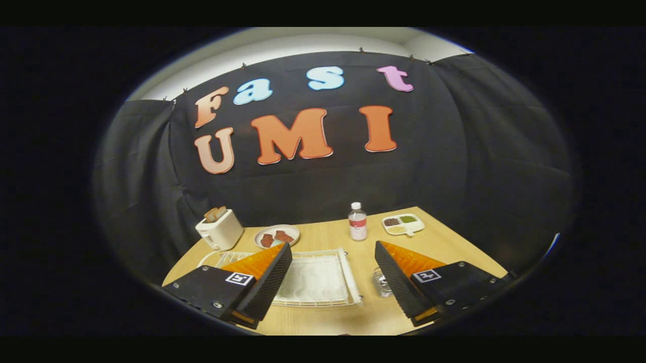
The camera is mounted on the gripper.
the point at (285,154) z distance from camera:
70.6 cm
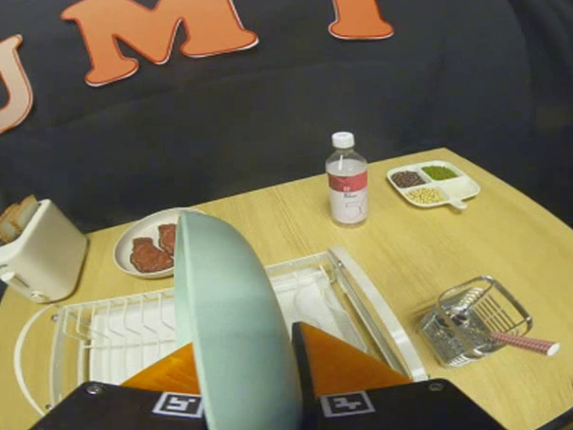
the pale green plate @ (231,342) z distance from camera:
8.2 cm
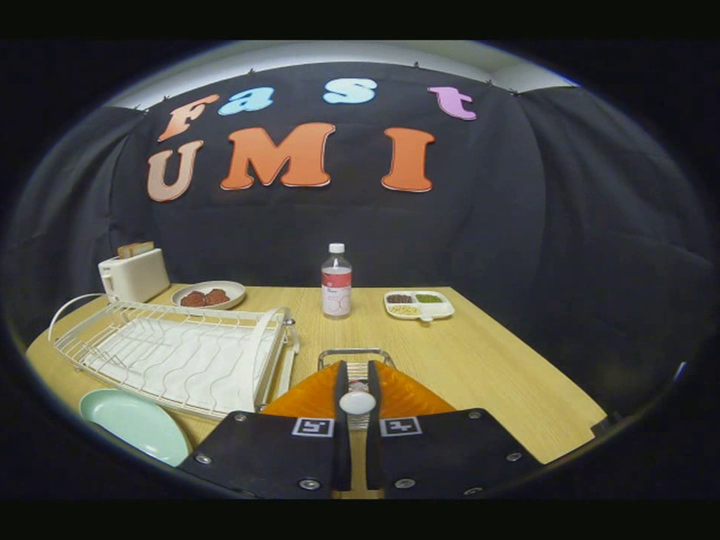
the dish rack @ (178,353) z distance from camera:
30.2 cm
